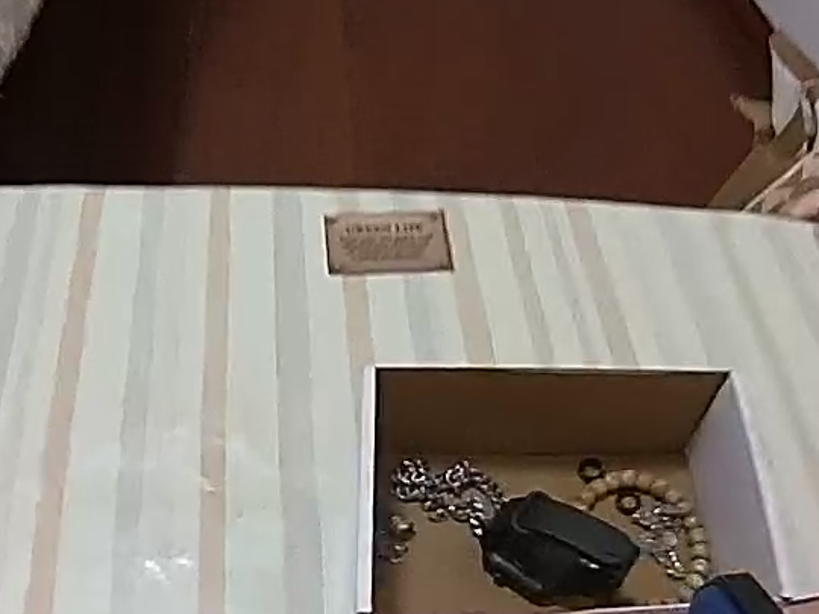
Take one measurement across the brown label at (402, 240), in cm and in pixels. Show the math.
Physical size ≈ 7.6 cm
Endpoints: (324, 245), (447, 238)
Size in pixels = √((447 − 324)² + (245 − 238)²) = 123 px
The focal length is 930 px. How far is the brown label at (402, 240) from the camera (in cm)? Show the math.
Depth = focal length × physical size / size in pixels = 930 × 7.6 / 123 = 57.5 cm
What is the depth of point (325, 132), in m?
1.354
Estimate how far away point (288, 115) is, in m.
1.379
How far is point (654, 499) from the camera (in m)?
0.443
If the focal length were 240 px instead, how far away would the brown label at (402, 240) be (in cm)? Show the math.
Depth = focal length × physical size / size in pixels = 240 × 7.6 / 123 = 14.8 cm
